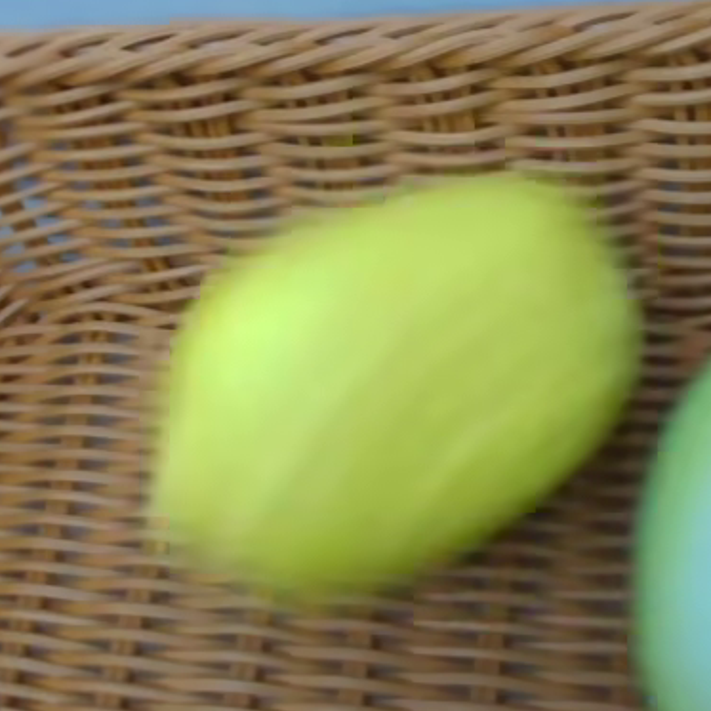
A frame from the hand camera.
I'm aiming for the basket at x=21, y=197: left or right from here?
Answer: Left
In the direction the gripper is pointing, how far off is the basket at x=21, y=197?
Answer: About 145 mm
